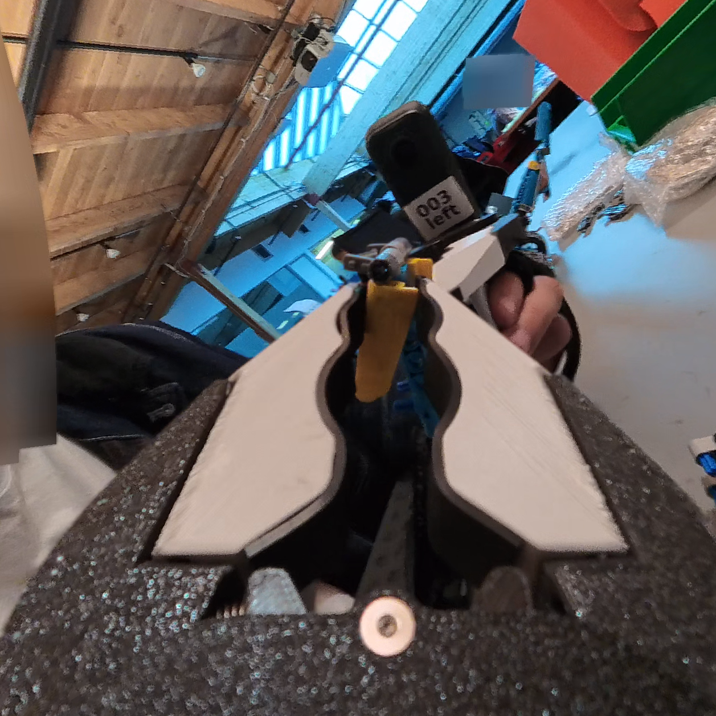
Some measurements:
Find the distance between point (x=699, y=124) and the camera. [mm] The camera is 361 millimeters from point (x=699, y=124).
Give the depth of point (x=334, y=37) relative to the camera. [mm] Depth: 4393 millimeters.
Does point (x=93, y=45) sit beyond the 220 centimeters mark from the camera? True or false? true
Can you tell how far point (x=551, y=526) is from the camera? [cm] Around 6.6 centimeters.
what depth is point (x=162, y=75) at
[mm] About 4123 millimeters.
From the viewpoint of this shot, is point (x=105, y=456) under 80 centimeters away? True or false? true
